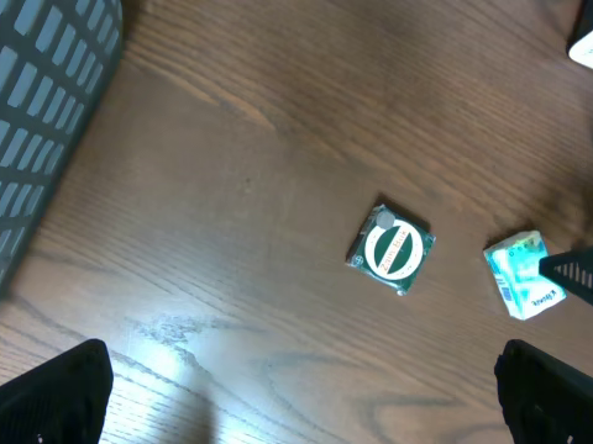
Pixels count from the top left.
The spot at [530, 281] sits 15.2 inches from the camera.
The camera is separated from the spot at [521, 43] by 16.5 inches.
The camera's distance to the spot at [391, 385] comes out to 15.7 inches.
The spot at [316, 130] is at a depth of 15.5 inches.
